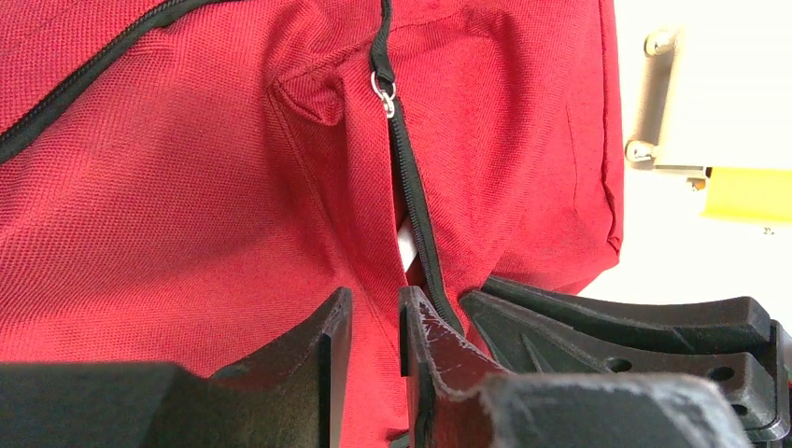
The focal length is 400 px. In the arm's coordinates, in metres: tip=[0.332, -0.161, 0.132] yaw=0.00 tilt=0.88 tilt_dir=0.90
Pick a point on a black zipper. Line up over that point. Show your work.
Black zipper: at (411, 201)
Where the gripper would land: (305, 258)
Gap right in the picture ≈ 0.021 m
Gap up in the picture ≈ 0.033 m
Picture right, in the arm's axes = (cos(yaw), sin(yaw)) = (cos(0.00), sin(0.00)) = (1.000, 0.000)
Picture up, in the arm's axes = (-sin(yaw), cos(yaw)) = (0.000, 1.000)
Move = gap right * picture right + gap up * picture up = 0.021 * (1.000, 0.000) + 0.033 * (0.000, 1.000) = (0.021, 0.033) m
Target = tip + move = (0.332, -0.161) + (0.021, 0.033) = (0.353, -0.128) m
Length of the move = sqrt(0.021^2 + 0.033^2) = 0.039 m
Already lined up (within 0.02 m)? 0.039 >= 0.02, so no
